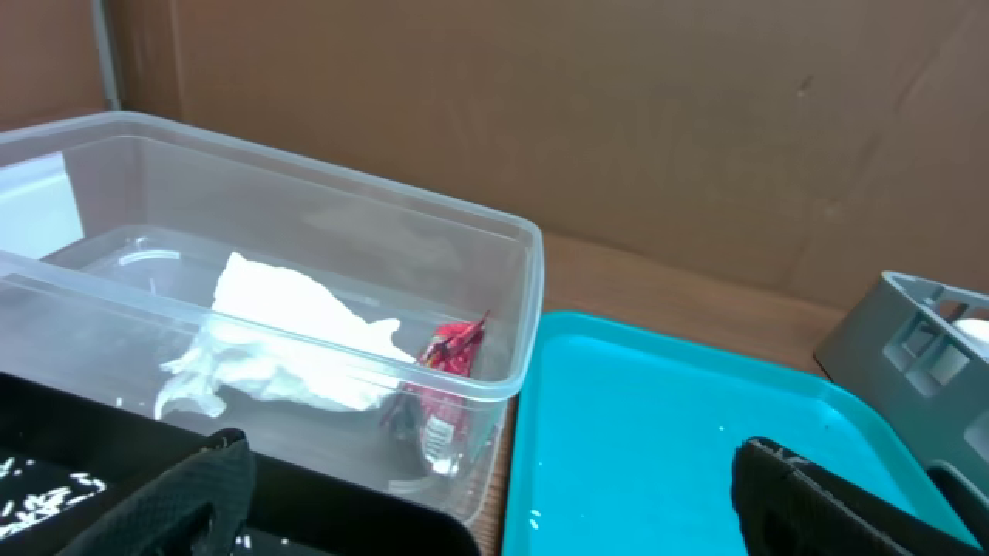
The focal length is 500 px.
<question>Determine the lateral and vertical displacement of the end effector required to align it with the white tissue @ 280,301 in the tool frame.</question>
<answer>5.3 inches left, then 3.1 inches down</answer>
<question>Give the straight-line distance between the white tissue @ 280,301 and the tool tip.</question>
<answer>10.2 inches</answer>
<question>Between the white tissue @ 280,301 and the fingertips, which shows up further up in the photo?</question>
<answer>the white tissue @ 280,301</answer>
